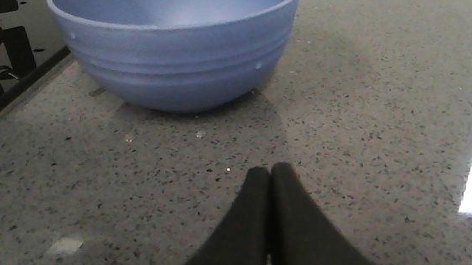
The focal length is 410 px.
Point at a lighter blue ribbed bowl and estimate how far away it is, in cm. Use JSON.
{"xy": [174, 29], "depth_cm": 19.4}
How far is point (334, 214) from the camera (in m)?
0.192
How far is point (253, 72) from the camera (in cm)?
23.4
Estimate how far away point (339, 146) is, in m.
0.236
